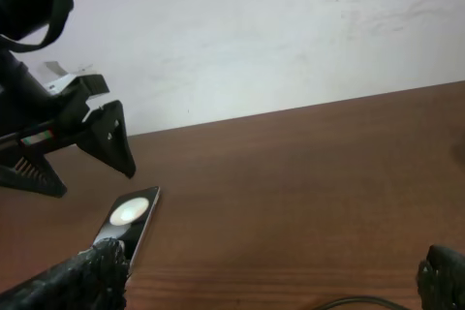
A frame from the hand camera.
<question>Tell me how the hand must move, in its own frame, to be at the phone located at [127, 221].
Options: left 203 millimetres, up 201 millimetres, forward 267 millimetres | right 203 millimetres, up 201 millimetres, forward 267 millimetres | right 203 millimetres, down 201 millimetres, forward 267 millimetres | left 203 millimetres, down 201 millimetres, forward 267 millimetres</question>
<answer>left 203 millimetres, down 201 millimetres, forward 267 millimetres</answer>
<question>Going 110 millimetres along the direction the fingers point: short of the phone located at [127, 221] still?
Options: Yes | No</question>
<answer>Yes</answer>
